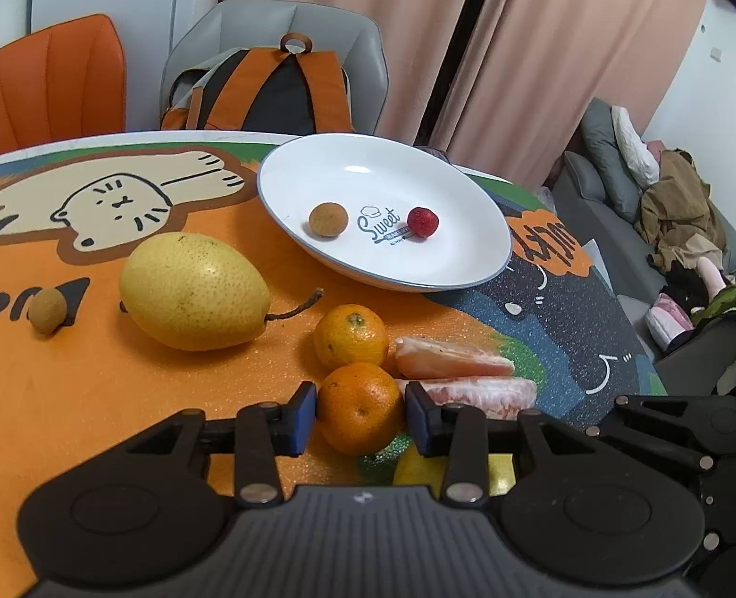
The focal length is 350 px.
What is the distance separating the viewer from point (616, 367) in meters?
0.268

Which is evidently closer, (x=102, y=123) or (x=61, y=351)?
(x=61, y=351)

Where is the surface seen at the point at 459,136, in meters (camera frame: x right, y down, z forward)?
(0.438, -0.776, 1.507)

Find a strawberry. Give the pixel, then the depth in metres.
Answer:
(422, 222), 0.276 metres

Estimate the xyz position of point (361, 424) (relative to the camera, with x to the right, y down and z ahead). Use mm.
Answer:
(-3, 53, 143)

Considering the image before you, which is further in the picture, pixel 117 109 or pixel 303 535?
pixel 117 109

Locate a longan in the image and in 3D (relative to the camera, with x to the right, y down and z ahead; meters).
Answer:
[328,219], at (-0.028, -0.057, 0.247)

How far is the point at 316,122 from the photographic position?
55.1cm

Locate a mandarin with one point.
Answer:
(360, 408)

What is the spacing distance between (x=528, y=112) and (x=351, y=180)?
1.618 meters

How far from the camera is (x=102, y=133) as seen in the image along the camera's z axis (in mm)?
629

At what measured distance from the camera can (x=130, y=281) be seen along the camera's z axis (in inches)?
5.60

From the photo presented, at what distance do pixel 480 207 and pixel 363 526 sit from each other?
0.994ft

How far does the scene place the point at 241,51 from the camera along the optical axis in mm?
542

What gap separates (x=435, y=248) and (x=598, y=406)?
0.627ft

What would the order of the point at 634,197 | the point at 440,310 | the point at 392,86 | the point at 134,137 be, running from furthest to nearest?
the point at 634,197, the point at 392,86, the point at 134,137, the point at 440,310

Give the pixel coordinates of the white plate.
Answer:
(460, 191)

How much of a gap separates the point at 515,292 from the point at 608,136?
78.03 inches

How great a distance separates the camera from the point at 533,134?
5.101 ft

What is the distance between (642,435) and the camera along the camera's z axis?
0.114m

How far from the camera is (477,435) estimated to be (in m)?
0.088
